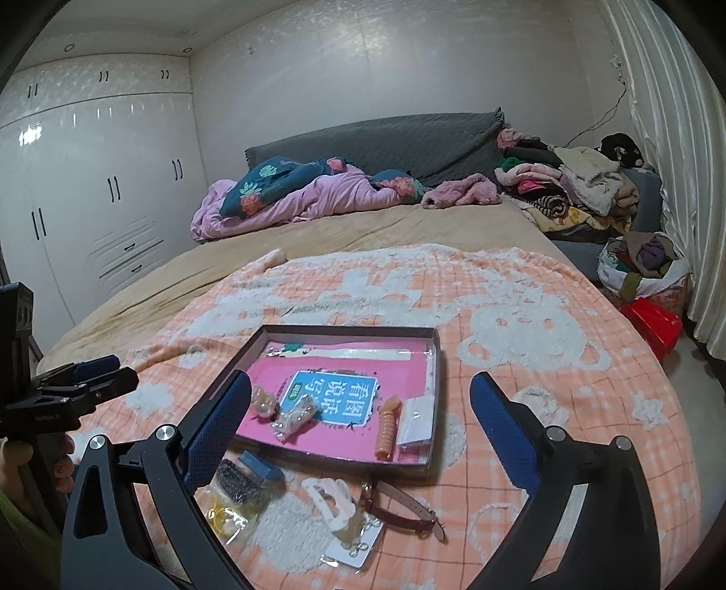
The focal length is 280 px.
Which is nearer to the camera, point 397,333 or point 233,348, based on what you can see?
point 397,333

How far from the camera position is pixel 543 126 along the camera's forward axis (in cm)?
148.5

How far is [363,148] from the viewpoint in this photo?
6.232 feet

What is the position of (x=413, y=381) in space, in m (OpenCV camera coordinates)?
(0.072, 0.114, 0.364)

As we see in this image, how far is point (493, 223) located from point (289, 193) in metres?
1.143

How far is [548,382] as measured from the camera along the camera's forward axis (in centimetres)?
30.0

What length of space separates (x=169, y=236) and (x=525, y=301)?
281.3cm

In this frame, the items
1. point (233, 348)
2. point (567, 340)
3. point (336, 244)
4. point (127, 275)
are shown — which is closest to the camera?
point (567, 340)

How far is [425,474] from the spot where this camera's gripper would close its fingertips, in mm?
177

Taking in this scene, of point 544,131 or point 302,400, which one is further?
point 544,131

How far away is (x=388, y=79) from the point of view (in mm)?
1707

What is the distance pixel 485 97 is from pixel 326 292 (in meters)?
2.050

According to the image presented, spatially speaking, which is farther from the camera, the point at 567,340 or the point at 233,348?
the point at 233,348

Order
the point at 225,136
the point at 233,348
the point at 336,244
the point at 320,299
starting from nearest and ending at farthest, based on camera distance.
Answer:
the point at 233,348
the point at 320,299
the point at 336,244
the point at 225,136

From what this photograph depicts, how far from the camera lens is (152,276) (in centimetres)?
114.2

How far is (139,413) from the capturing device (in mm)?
339

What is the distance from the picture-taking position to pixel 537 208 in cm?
126.1

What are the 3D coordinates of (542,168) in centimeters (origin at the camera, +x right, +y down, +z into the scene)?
(104.1, -74.0, 121.4)

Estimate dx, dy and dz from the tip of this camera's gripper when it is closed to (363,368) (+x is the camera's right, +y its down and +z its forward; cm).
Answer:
(0.3, 6.6, 27.2)

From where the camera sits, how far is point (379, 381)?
37.2 centimetres

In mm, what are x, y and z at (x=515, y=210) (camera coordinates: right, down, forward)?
(756, -428, 1160)

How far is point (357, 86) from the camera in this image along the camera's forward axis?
179.2 centimetres

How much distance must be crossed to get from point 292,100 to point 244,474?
8.683 feet

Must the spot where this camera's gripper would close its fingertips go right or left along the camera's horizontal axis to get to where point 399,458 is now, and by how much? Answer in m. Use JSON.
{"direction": "right", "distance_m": 0.040}

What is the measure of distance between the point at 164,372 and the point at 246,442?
31.8cm

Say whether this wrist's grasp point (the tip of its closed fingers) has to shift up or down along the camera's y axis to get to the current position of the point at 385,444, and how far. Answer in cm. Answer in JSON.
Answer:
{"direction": "down", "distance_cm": 11.9}

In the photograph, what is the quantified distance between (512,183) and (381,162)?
3.141ft
